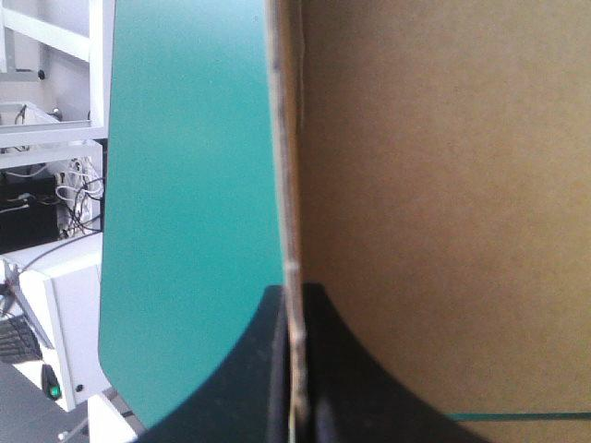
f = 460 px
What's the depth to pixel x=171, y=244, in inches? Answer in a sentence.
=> In camera coordinates, pixel x=171, y=244 has a depth of 17.5in.
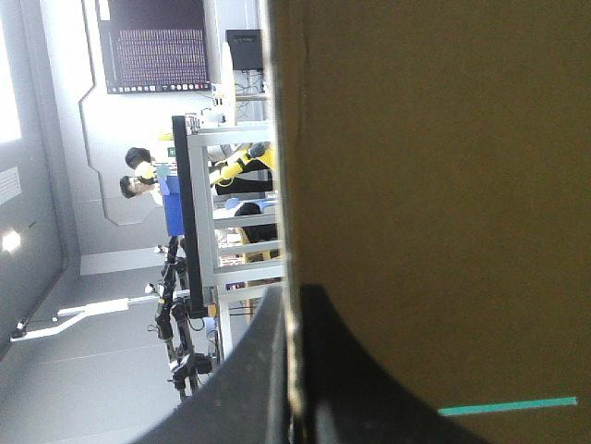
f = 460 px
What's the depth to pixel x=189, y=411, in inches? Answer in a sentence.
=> In camera coordinates, pixel x=189, y=411 has a depth of 2.6in.
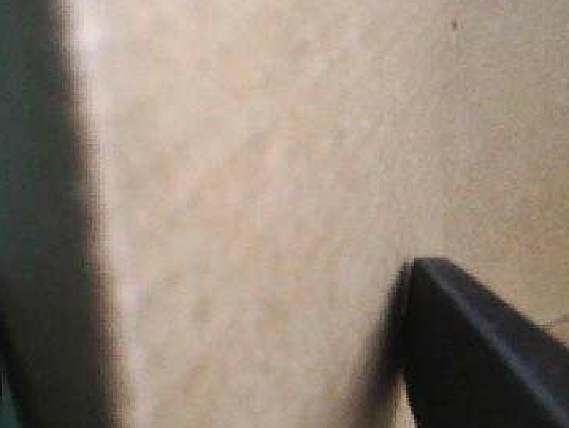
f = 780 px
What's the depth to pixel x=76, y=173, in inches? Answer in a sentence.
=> In camera coordinates, pixel x=76, y=173 has a depth of 2.6in.
